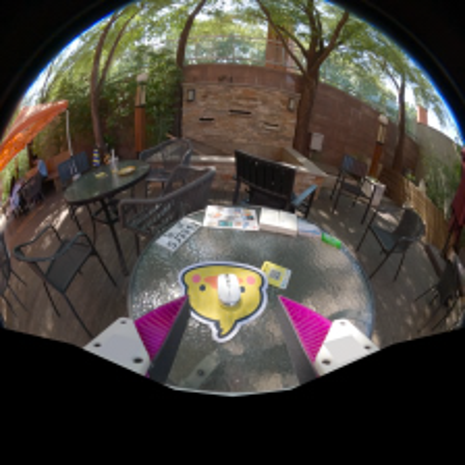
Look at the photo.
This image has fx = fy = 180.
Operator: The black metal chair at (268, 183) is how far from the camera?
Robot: ~118.1 centimetres
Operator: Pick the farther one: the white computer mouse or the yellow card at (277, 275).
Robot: The yellow card
